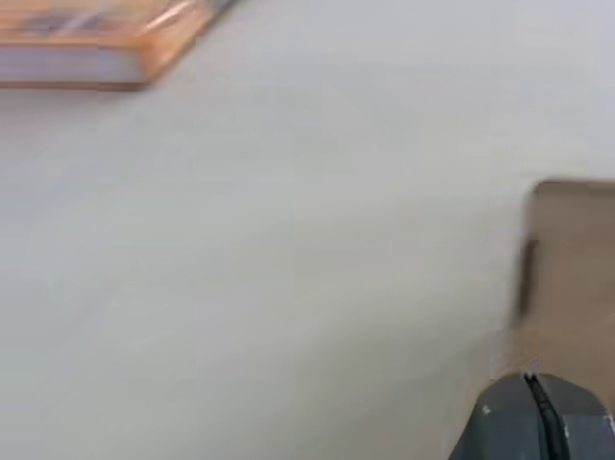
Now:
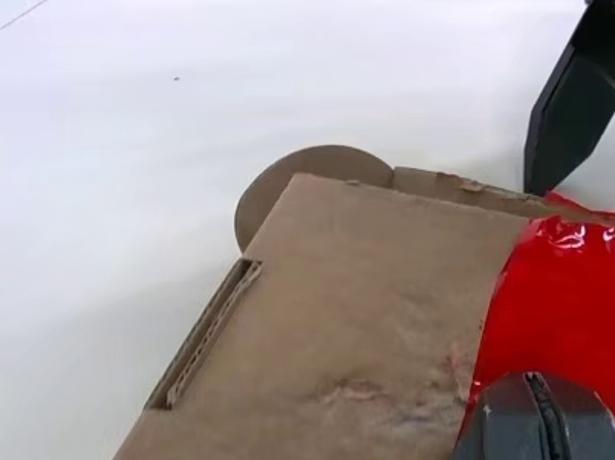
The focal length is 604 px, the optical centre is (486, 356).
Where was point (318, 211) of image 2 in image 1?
hidden
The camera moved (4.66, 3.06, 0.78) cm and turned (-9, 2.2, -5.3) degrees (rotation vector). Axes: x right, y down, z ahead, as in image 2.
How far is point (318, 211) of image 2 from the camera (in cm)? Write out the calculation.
Match in image 1: hidden, so can't triangulate
Depth ~ 12.5 cm
